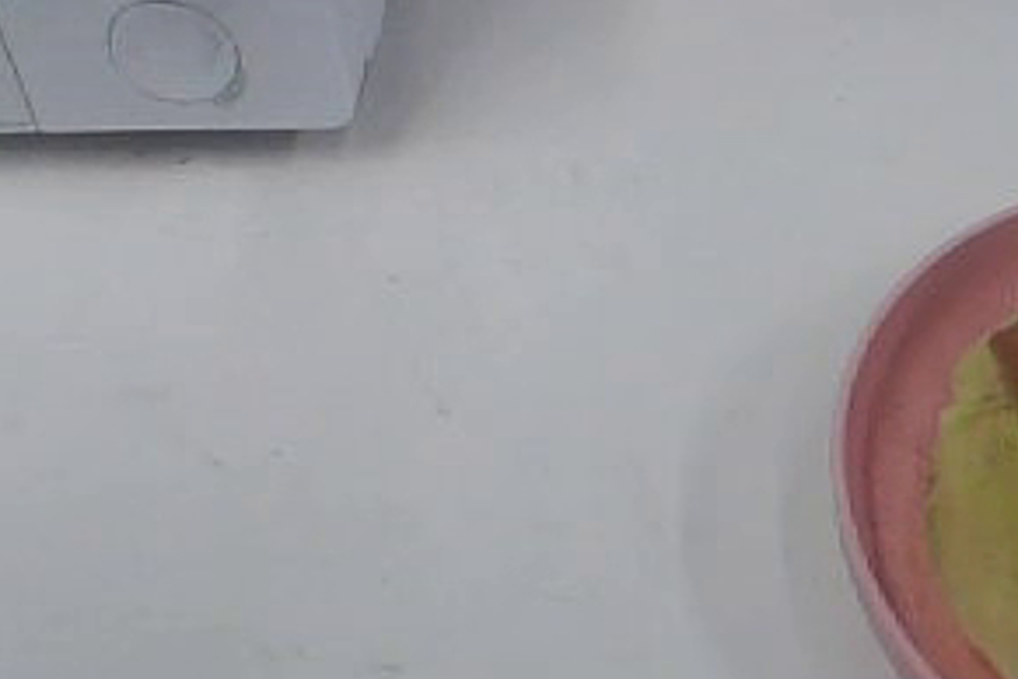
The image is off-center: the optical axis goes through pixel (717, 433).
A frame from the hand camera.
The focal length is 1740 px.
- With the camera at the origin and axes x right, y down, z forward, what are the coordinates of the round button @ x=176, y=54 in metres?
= [-0.153, -0.106, 0.497]
